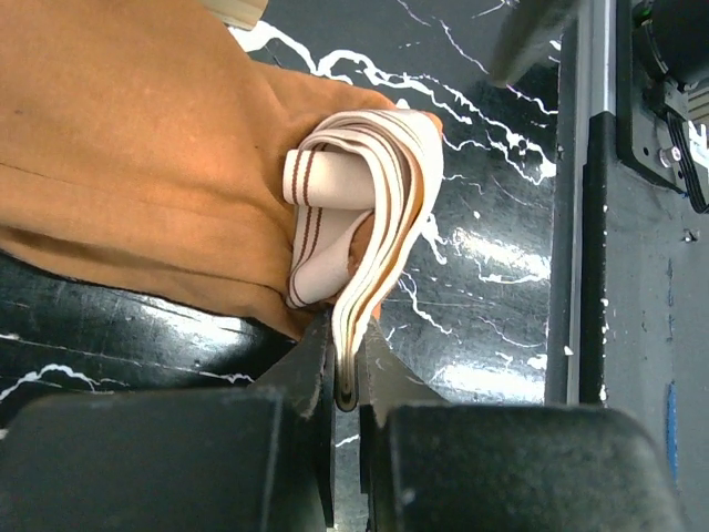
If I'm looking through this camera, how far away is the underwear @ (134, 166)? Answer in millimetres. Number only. 109
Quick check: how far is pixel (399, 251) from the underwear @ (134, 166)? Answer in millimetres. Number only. 71
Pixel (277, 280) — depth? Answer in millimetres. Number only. 131
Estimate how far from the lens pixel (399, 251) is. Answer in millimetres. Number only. 113
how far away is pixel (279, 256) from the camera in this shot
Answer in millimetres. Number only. 132
